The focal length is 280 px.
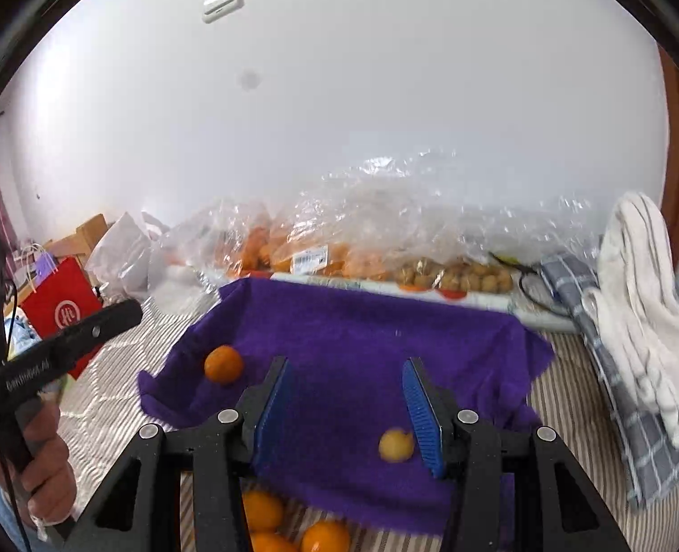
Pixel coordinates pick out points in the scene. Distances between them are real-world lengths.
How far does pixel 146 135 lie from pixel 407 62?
0.572 m

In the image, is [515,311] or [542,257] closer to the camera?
[515,311]

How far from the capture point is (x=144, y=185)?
1.829ft

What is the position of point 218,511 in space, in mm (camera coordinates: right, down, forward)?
(-25, 47, 37)

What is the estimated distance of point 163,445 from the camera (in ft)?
0.181

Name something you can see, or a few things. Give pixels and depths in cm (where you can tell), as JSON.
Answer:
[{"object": "towel", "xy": [365, 329], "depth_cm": 29.0}, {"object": "small yellow fruit", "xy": [396, 444], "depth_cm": 16.5}, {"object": "red bag", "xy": [64, 311]}, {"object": "checked cloth", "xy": [639, 453]}]

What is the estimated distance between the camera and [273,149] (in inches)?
16.60

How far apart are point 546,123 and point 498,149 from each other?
93 mm

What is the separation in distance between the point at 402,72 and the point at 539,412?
1.415ft

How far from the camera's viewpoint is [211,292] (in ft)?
1.282

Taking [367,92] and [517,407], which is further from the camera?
[367,92]

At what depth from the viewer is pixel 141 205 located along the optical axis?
1.968ft

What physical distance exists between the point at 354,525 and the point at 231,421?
0.502ft

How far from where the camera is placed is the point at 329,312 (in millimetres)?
307

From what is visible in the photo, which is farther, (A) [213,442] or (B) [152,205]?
(B) [152,205]

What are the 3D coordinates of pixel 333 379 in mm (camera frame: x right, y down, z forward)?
(-6, 96, 245)

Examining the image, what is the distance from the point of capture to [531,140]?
28.8cm

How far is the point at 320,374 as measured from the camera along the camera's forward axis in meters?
0.251
